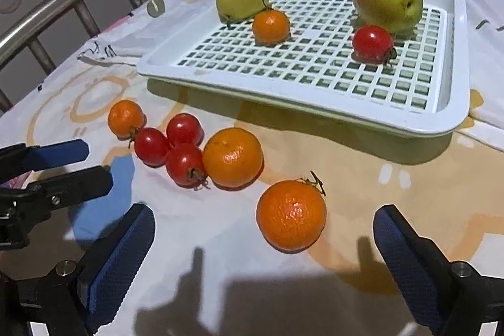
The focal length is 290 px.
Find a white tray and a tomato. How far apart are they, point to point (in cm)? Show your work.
White tray: at (419, 94), depth ≈ 19.7 cm
Tomato: at (150, 144), depth ≈ 22.3 cm
Offset in the image plane ≈ 21.0 cm
Depth offset = 22.3 - 19.7 = 2.6 cm
Distance = sqrt(offset in the image plane^2 + depth offset^2) = sqrt(21.0^2 + 2.6^2) = 21.2 cm
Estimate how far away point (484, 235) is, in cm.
12.6
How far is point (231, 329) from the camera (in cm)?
13.1
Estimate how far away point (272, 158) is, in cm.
21.0
